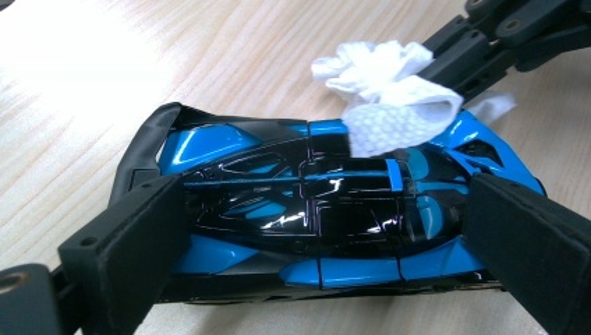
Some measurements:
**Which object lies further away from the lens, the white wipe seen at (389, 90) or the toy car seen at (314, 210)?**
white wipe

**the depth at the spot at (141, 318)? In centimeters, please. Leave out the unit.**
6.4

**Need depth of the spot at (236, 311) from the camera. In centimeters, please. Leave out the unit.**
10.8

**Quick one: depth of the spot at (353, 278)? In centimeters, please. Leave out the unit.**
9.0

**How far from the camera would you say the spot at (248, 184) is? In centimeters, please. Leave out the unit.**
9.7

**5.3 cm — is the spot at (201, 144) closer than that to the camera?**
no

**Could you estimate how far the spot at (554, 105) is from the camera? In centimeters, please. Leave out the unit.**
15.2

